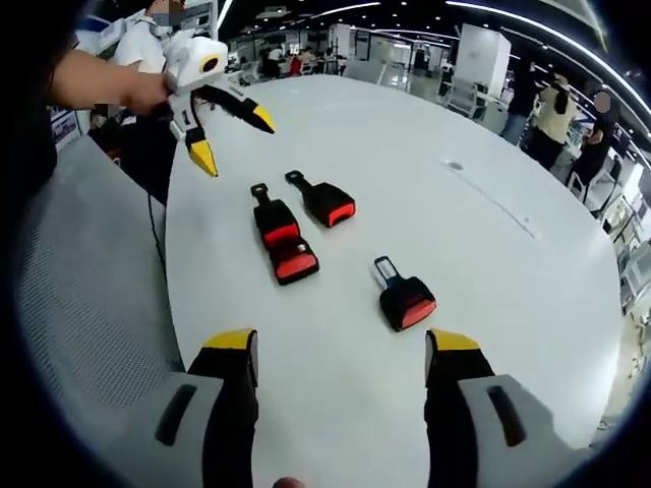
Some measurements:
Q: Distance of the spot at pixel [182, 222] relative to the spot at pixel [178, 291], in mm? Leave out the unit.
A: 151
Q: In three-dimensional space, how far apart are the spot at pixel [429, 130] and the spot at pixel [301, 347], in mm? Leave out the unit.
A: 794
Q: Camera distance of the spot at pixel [301, 208], in mm? Leave out the unit.
A: 345
Q: How far is the spot at pixel [434, 256] from the spot at pixel [301, 208], in mm? Leave out the unit.
A: 219
Q: Compare the spot at pixel [178, 291] with the spot at pixel [182, 222]: which one is closer to the camera?
A: spot at pixel [178, 291]
Q: How far is the spot at pixel [434, 256] from me, looking through this camera, in mm? Leave out the unit.
A: 287
